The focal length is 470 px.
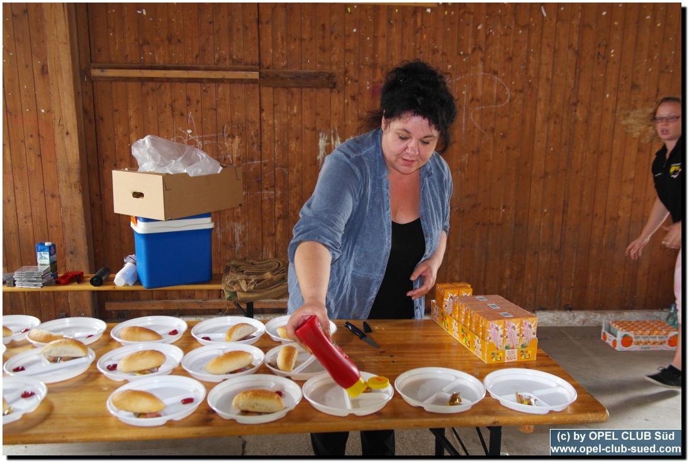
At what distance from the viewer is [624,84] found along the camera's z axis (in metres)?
4.18

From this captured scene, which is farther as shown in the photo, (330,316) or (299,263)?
(330,316)

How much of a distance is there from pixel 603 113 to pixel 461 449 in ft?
10.7

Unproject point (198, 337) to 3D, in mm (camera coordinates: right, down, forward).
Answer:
(-535, 390, 1712)

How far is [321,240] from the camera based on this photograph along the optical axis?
5.37ft

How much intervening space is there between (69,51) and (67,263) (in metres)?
1.72

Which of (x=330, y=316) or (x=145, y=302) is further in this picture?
(x=145, y=302)

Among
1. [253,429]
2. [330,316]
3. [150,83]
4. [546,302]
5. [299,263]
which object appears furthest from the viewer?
[546,302]

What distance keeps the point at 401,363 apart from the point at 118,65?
3451 mm

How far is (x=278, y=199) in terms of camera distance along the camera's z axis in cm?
410

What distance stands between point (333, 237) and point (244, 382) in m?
0.57

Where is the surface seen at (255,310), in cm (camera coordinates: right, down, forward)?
(-81, 71, 424)

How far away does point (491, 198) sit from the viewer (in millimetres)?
4266

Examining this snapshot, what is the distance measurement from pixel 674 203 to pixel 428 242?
2367 millimetres

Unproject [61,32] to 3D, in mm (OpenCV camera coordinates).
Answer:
(-2181, -1535, 3604)

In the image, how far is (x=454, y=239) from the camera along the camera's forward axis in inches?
169

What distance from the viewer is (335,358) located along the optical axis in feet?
4.26

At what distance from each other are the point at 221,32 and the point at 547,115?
2907mm

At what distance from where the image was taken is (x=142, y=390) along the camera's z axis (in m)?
1.39

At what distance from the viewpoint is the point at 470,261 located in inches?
172

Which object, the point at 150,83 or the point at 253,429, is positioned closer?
the point at 253,429

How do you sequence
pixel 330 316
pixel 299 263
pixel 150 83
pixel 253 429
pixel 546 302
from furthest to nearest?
pixel 546 302 > pixel 150 83 > pixel 330 316 > pixel 299 263 > pixel 253 429

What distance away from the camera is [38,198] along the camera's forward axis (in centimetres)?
387
